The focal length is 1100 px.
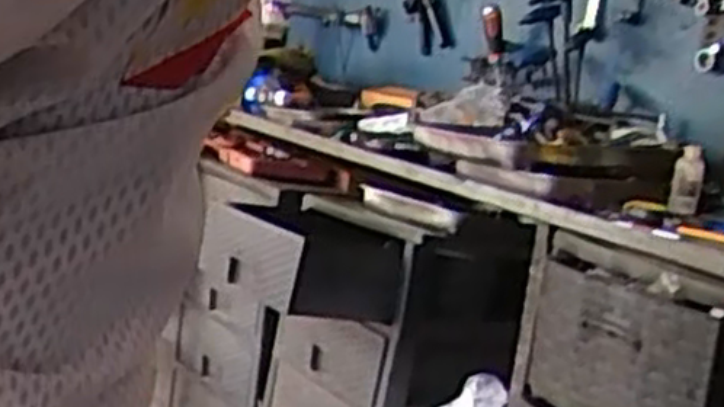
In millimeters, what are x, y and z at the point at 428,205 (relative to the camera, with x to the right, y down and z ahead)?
(114, 4, 1902)

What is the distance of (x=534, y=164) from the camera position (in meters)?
1.59

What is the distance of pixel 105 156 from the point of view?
24.5 cm

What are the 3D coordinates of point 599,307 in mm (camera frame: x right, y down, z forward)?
(310, 136, 1446)

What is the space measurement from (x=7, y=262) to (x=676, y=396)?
1.22 m

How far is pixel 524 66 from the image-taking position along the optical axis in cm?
207.0

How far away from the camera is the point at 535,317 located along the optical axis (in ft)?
5.20

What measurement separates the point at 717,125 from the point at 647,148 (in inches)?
4.87

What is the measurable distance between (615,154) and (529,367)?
0.38 metres

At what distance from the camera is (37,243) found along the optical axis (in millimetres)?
241

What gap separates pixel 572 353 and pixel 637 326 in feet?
0.45

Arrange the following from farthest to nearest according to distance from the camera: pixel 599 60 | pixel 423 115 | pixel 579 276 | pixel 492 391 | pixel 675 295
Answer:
1. pixel 423 115
2. pixel 599 60
3. pixel 492 391
4. pixel 579 276
5. pixel 675 295

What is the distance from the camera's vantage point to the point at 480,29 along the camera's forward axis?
7.163 feet

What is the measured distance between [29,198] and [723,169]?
5.090 ft

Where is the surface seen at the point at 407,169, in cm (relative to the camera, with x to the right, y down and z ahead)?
(7.8, -5.8, 189.3)

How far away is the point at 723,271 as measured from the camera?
131.7cm

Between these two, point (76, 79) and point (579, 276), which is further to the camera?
point (579, 276)

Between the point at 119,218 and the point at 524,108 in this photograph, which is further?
the point at 524,108

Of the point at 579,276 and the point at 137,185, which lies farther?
the point at 579,276

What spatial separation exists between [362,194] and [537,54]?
0.42 metres

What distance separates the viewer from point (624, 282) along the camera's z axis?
1.42m

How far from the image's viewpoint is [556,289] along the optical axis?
1.54m

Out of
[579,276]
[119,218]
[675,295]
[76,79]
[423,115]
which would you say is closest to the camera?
[76,79]
